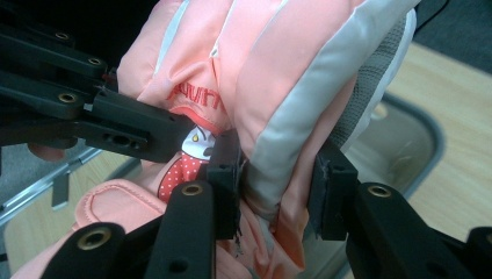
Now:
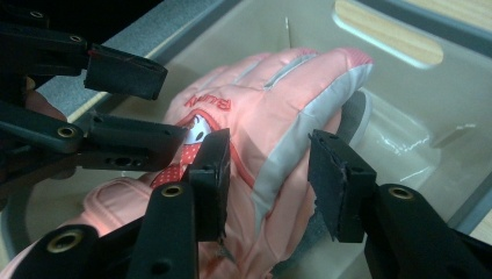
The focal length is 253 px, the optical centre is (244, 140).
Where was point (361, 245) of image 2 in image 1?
[342, 244]
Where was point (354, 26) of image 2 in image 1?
hidden
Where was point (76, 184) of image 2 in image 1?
hidden
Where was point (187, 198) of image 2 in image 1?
on the gripper
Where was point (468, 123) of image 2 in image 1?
[407, 156]
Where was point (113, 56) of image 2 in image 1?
moved
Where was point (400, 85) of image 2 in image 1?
[365, 128]
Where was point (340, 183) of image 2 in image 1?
on the gripper
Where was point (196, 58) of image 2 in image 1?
hidden
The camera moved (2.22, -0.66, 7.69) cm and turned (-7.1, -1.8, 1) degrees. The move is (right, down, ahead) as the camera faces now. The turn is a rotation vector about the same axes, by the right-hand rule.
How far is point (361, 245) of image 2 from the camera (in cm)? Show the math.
In image 1: (342, 244)
Lens distortion: small
Without the rotation = (342, 244) rotated by (7.1, 1.8, -1) degrees = (348, 208)
Shift in y = 208 − 245 = -37 px
Pixels from centre = 208 − 140 = 68 px
Depth = (focal length × move down − pixels from centre × move ahead) / shift = (253 × (-0.66) − 68 × 7.69) / (-37) = (-166.98 − 522.92) / (-37) = -689.9 / (-37) = 18.6 cm
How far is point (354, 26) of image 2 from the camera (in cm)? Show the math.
In image 1: hidden, so can't triangulate
Depth ≈ 18.8 cm
